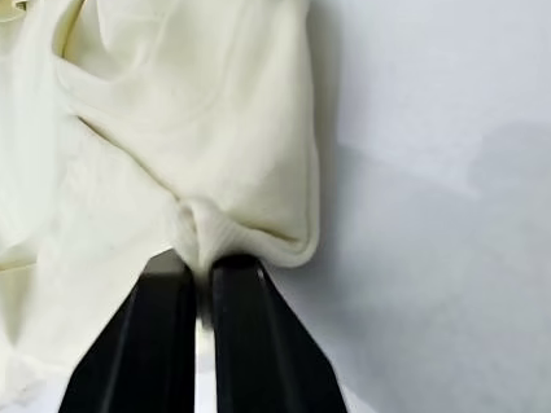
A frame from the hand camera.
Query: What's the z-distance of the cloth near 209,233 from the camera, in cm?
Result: About 8.0 cm.
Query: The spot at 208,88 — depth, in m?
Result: 0.104 m.
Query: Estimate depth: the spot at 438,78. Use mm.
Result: About 79 mm.
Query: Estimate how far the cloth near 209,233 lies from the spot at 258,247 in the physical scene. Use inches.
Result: About 0.4 in.
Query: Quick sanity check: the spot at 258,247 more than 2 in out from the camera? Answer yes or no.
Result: yes
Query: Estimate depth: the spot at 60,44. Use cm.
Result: About 17.8 cm from the camera.
